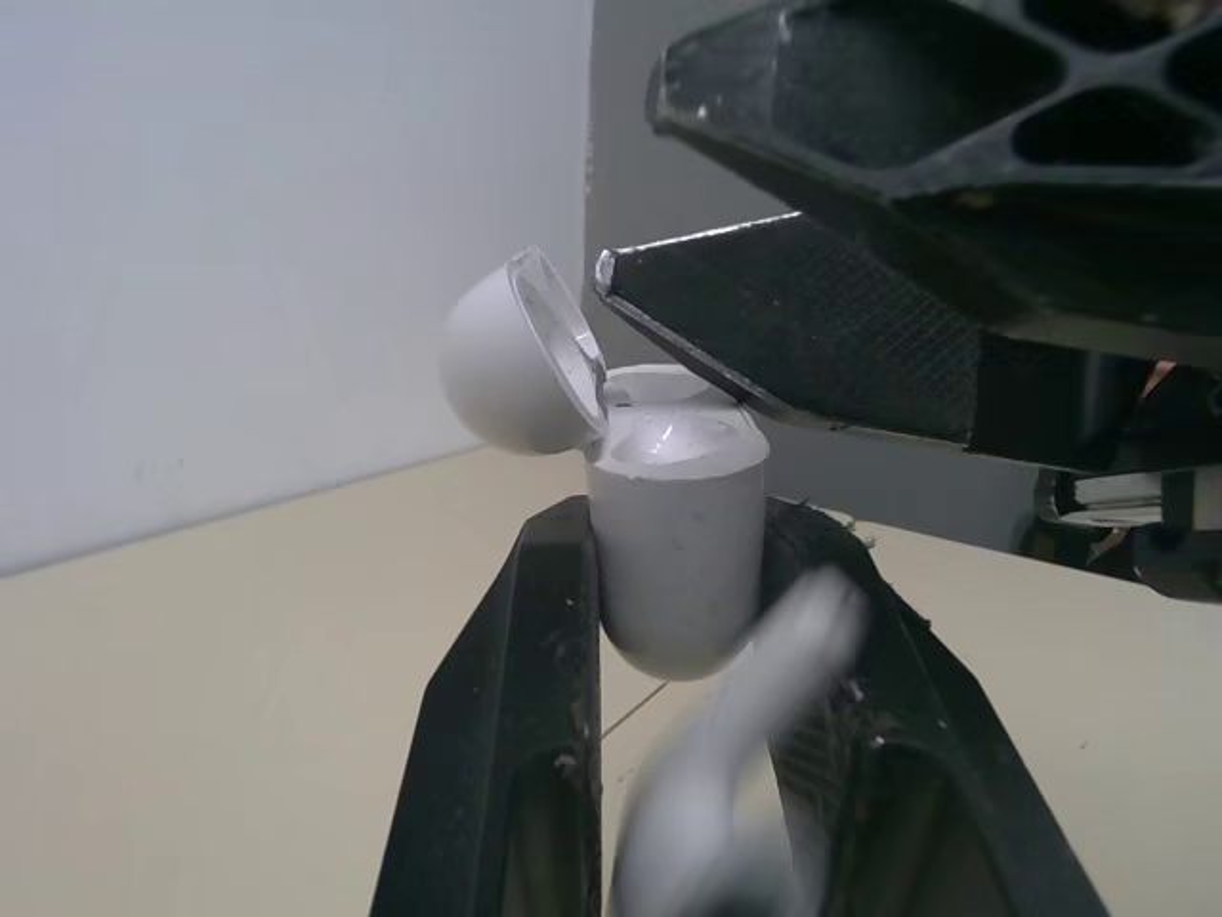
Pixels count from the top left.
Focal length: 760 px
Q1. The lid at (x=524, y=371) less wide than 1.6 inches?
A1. Yes.

